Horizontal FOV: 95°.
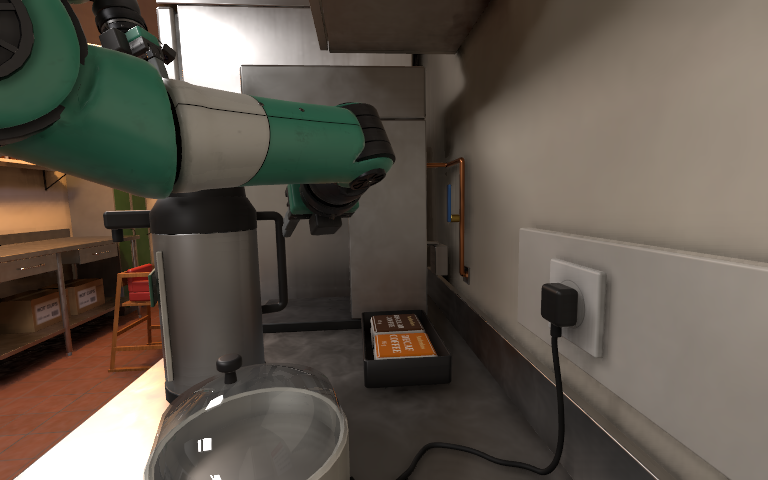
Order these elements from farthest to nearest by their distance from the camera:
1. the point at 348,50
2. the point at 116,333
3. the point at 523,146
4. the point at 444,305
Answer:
1. the point at 116,333
2. the point at 444,305
3. the point at 348,50
4. the point at 523,146

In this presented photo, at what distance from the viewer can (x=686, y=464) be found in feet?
0.895

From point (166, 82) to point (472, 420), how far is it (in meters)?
0.520

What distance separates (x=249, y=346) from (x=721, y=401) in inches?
22.23

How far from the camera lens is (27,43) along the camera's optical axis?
13.7 centimetres

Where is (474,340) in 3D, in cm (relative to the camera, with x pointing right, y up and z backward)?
(18.2, -20.2, -70.6)

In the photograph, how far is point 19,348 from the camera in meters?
2.459

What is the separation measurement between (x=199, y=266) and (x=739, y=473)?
0.586m

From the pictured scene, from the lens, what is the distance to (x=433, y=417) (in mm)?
506

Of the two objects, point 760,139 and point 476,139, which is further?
point 476,139

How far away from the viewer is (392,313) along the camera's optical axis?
838mm

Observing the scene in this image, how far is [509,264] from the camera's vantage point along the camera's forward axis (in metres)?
0.580

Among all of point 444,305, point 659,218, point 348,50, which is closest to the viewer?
point 659,218

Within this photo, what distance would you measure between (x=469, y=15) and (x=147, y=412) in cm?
87.6

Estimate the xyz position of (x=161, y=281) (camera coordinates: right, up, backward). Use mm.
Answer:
(-327, -61, -515)

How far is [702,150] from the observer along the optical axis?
9.97 inches

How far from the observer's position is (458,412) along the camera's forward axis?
51.7 centimetres

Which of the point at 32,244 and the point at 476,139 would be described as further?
the point at 32,244

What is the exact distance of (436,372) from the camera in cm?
59.1

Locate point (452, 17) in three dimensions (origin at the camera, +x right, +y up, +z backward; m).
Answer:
(0.132, 0.428, -0.674)

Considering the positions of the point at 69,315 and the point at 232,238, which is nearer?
the point at 232,238

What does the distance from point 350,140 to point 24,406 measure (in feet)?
10.116

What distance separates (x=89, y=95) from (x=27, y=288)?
14.598 ft
